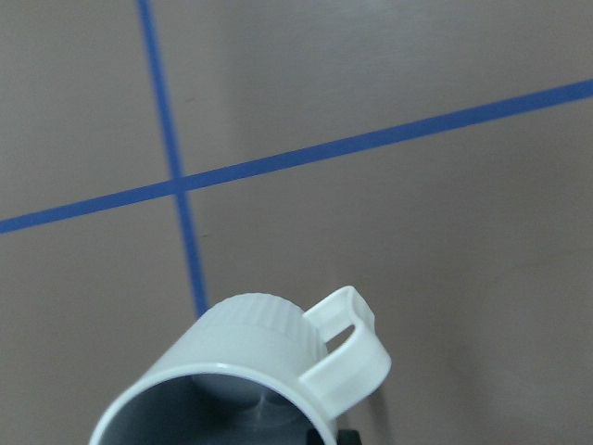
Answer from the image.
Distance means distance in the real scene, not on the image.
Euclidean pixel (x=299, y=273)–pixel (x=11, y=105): 0.258 metres
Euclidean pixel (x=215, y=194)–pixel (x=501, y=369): 0.208 metres
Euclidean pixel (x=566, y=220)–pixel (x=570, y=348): 0.073 metres
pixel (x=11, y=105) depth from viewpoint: 0.328 metres
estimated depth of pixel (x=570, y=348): 0.242 metres
